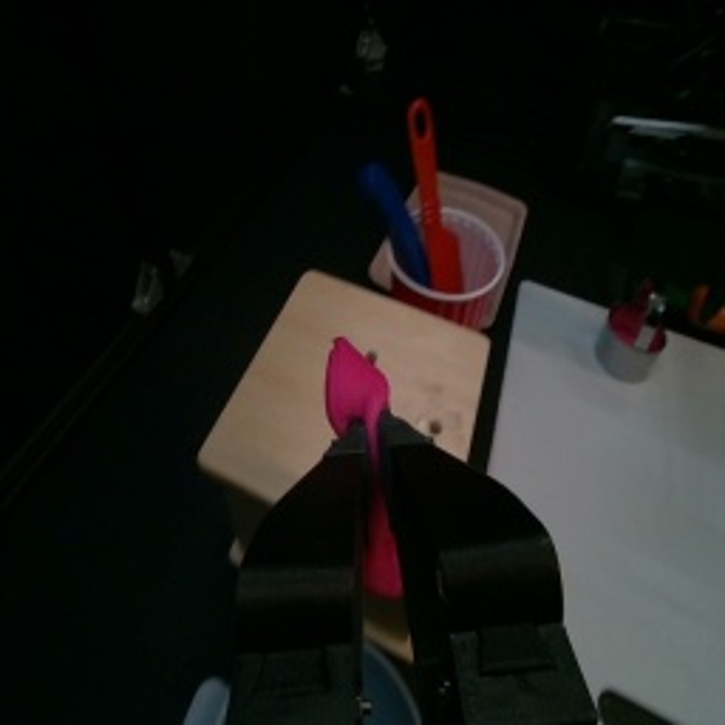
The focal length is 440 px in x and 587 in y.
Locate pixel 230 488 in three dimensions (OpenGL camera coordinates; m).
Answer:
(-0.085, -0.061, -0.284)

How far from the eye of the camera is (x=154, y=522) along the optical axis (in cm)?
39.4

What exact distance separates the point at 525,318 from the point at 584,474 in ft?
0.509

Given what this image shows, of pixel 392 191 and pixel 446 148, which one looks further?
pixel 446 148

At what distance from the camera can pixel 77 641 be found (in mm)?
341

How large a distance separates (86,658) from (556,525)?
390mm

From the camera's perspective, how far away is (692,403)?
1.478ft

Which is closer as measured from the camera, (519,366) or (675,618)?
(675,618)

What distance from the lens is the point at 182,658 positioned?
1.104 ft

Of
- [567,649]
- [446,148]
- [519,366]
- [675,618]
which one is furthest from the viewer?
[446,148]

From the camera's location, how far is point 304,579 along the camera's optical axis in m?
0.071

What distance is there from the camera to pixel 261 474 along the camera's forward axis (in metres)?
0.281

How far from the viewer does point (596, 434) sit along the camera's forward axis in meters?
0.432

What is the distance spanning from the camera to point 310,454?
0.946 ft

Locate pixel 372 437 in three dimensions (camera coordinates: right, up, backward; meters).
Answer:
(0.003, -0.016, -0.131)

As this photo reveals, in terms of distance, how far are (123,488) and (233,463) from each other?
196 millimetres

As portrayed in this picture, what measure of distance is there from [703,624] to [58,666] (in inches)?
19.56

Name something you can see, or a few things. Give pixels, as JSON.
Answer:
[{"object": "dough ring", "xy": [355, 412]}]
